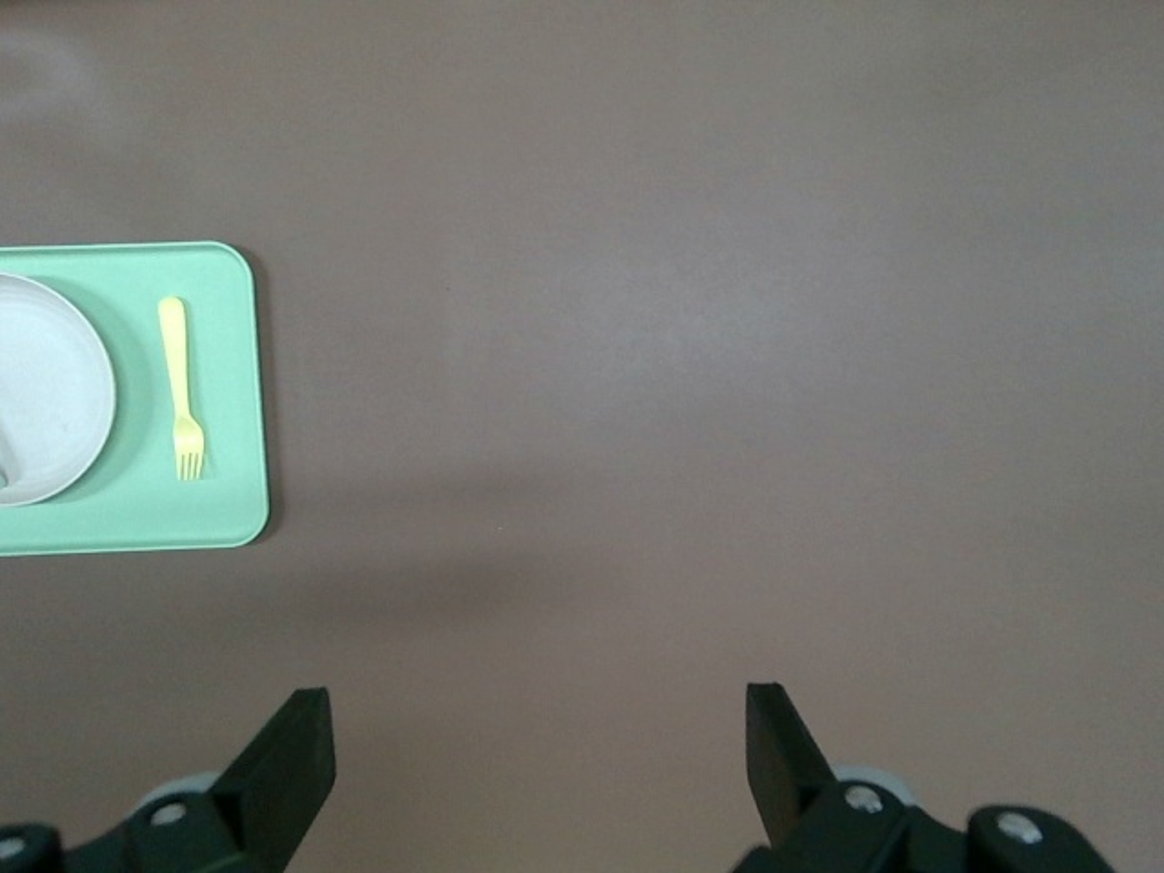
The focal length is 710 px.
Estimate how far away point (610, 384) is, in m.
0.620
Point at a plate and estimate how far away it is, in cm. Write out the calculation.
Position in the image: (59, 391)
Edges: (58, 295), (58, 493)
Size in pixels = 493 - 295 = 198 px
Actual size ~ 17.1 cm
Depth = focal length * actual size / size in pixels = 710 * 17.1 / 198 = 61.3 cm
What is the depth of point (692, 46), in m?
0.598
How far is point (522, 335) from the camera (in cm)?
61.5
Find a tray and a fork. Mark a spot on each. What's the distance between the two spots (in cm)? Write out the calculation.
Tray: pixel (128, 504), depth ~ 61.7 cm
Fork: pixel (171, 313), depth ~ 60.3 cm
Gap in the image plane ~ 17.3 cm
Depth gap = 61.7 - 60.3 = 1.4 cm
Distance = sqrt(gap in the image plane**2 + depth gap**2) = sqrt(17.3**2 + 1.4**2) = 17.4 cm
